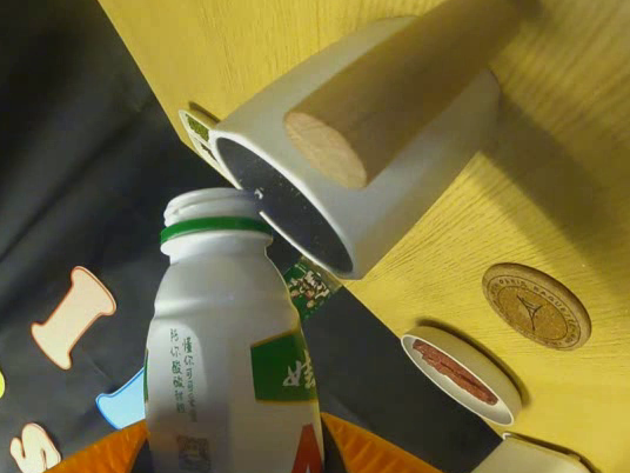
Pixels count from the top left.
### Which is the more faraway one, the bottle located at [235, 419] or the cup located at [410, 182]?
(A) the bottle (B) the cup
B

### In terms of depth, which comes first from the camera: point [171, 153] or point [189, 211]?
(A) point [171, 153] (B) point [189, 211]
B

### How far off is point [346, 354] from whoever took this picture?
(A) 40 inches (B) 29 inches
B

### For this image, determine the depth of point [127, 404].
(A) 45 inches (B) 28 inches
B

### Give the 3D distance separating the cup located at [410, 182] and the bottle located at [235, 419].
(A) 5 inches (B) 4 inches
B

